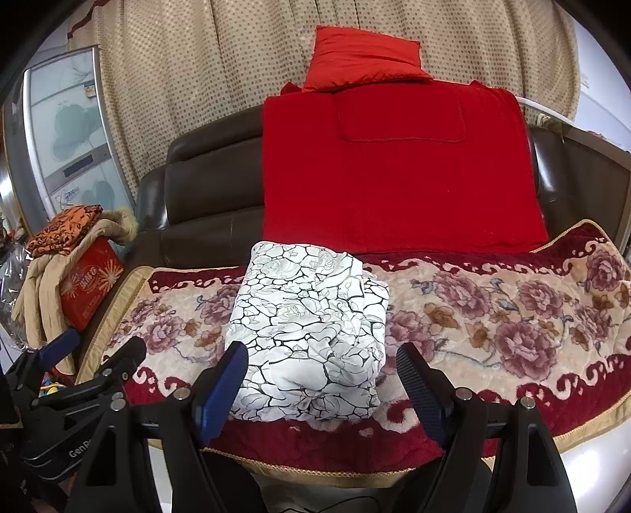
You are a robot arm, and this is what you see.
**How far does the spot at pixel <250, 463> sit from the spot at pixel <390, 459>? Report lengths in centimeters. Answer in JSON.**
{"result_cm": 21.4}

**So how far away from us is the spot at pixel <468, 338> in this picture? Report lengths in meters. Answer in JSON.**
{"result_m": 0.336}

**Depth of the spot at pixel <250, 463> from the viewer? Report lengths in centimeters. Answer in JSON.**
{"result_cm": 28.9}

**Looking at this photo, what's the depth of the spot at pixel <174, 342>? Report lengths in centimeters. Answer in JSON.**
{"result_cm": 45.6}

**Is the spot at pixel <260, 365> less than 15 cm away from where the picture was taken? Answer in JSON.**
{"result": false}

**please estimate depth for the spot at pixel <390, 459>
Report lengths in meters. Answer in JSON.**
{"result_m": 0.246}

